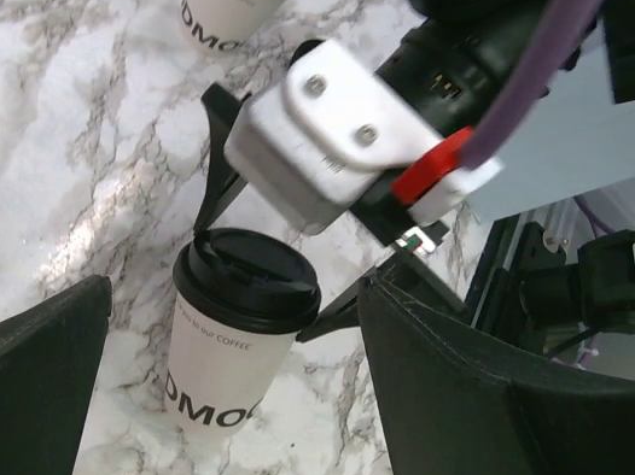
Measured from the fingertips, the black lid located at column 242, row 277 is 0.108 m away.
